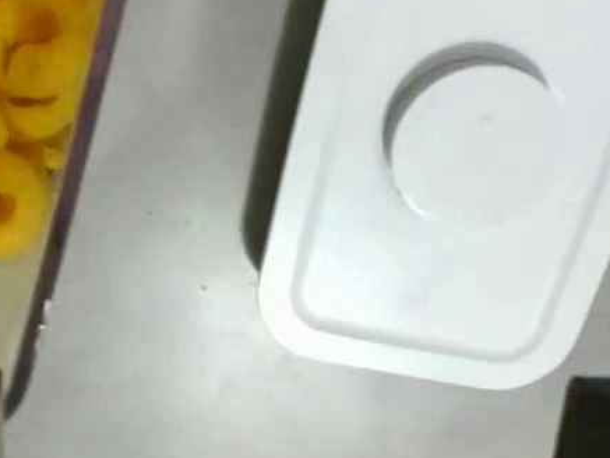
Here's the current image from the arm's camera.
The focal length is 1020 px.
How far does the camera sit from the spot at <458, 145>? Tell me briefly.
Depth: 333 millimeters.
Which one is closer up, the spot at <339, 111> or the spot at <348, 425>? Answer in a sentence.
The spot at <339, 111> is closer.
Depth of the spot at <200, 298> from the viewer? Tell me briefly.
Estimated at 379 millimeters.
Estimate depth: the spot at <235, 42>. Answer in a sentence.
The spot at <235, 42> sits about 351 millimeters away.
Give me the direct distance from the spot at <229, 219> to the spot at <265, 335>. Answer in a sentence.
I get 48 millimeters.
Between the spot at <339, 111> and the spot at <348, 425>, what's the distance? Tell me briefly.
Around 132 millimeters, point to point.
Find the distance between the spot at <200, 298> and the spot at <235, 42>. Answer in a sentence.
It's about 94 millimeters.
